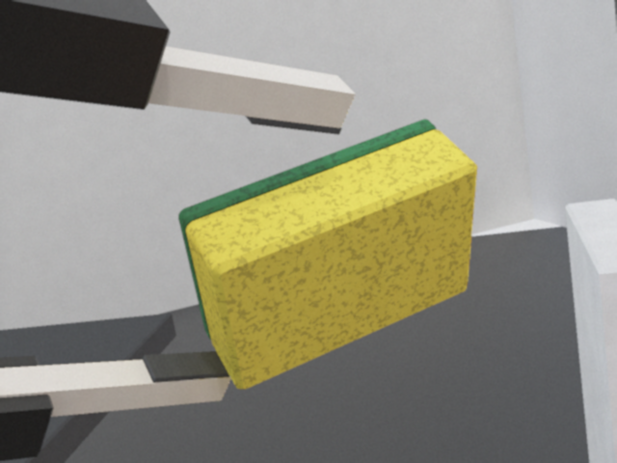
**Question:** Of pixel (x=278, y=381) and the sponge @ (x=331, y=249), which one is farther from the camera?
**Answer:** Pixel (x=278, y=381).

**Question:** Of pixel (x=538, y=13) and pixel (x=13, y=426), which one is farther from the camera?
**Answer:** Pixel (x=538, y=13).

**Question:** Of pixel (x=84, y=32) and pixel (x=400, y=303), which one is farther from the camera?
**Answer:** Pixel (x=400, y=303).

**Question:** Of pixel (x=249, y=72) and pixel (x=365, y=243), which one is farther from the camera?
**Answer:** Pixel (x=365, y=243).

